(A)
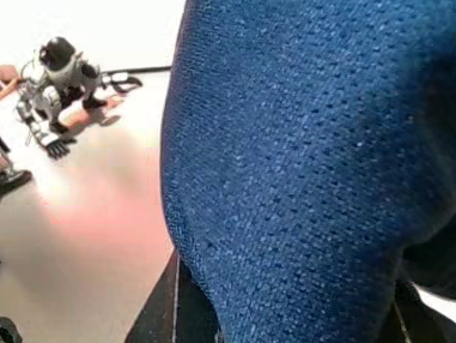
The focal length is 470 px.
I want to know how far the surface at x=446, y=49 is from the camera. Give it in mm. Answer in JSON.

{"value_mm": 55}

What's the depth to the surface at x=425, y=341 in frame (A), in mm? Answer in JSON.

{"value_mm": 74}

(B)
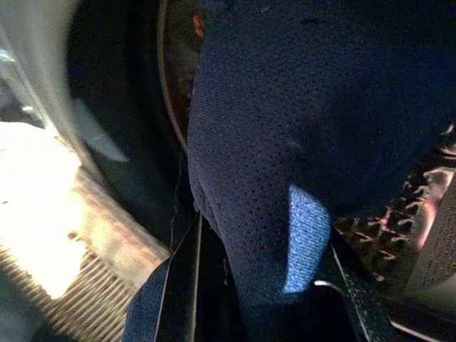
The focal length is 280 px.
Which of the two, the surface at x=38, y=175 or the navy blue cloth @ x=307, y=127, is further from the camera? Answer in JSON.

{"value": "surface at x=38, y=175"}

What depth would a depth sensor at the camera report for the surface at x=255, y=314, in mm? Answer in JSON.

{"value_mm": 67}

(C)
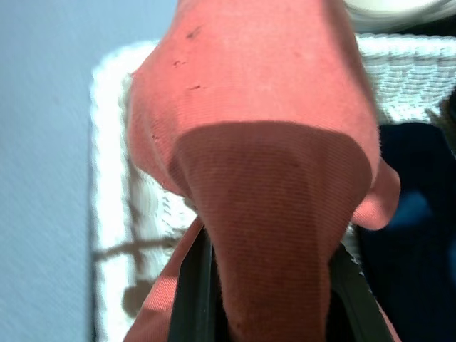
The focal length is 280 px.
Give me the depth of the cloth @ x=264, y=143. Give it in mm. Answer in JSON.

{"value_mm": 65}

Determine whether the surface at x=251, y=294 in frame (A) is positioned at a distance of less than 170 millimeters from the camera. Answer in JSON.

{"value": true}

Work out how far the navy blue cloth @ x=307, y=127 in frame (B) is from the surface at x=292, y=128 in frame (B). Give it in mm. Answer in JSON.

{"value_mm": 3}

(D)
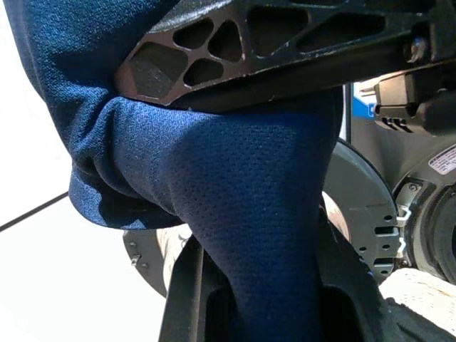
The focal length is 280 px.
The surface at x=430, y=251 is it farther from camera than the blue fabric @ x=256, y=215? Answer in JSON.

{"value": true}

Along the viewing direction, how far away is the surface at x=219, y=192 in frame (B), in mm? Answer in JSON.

{"value_mm": 75}

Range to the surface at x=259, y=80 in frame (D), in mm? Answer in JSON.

{"value_mm": 65}

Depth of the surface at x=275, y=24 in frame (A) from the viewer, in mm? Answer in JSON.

{"value_mm": 64}

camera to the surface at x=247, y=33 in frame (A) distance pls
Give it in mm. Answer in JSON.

{"value_mm": 68}

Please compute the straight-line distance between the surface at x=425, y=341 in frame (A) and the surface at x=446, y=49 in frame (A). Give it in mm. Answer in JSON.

{"value_mm": 46}

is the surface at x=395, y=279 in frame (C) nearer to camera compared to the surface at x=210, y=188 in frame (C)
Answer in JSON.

{"value": false}

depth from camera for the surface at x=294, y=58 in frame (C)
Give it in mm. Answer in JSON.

{"value_mm": 69}

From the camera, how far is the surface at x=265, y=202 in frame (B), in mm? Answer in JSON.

{"value_mm": 66}

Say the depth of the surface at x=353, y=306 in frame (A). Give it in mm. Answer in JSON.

{"value_mm": 62}

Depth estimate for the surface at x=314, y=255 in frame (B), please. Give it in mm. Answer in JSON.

{"value_mm": 67}

